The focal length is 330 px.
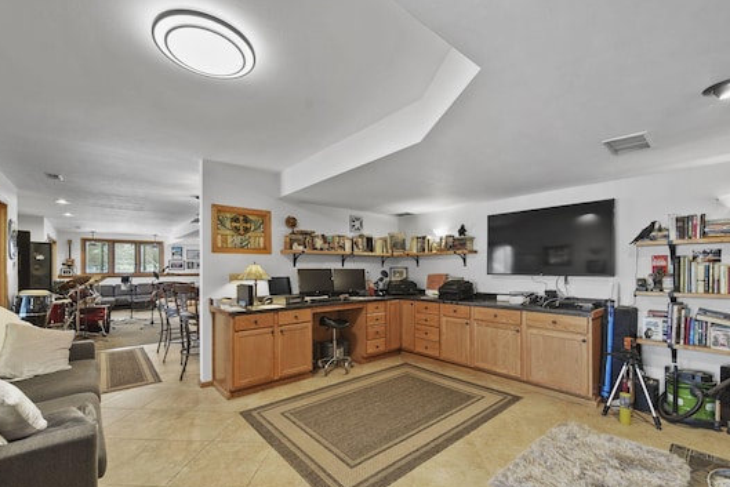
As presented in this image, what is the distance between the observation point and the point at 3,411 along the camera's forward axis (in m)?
1.30

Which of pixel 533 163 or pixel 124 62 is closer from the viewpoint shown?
pixel 124 62

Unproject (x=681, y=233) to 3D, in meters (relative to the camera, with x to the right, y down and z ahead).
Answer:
(2.83, -0.08, 2.87)

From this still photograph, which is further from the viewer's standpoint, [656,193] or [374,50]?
[656,193]

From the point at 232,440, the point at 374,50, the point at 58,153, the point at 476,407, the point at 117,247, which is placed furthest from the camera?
the point at 117,247

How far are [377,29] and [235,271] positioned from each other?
3076 millimetres

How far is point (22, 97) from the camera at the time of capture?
97.0 inches

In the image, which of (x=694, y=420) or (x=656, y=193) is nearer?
(x=694, y=420)

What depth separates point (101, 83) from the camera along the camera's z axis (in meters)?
2.25

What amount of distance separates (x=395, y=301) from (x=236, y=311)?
7.42 ft

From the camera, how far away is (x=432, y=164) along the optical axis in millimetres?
3067

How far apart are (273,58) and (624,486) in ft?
10.5

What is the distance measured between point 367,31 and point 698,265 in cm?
333

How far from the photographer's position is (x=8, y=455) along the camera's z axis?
4.02 feet

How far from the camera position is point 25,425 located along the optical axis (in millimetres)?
1343

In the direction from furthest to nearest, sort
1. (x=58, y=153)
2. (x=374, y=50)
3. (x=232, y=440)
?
(x=58, y=153)
(x=232, y=440)
(x=374, y=50)

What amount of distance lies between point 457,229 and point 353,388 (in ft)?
9.12

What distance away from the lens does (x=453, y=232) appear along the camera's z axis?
16.6ft

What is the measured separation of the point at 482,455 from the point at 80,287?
726cm

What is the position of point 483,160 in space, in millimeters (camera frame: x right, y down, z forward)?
(1062, -727, 2953)

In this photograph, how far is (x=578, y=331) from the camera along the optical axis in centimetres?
310

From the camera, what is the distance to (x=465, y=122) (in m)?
2.21

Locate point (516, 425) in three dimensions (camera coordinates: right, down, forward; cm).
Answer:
(125, 150, 262)
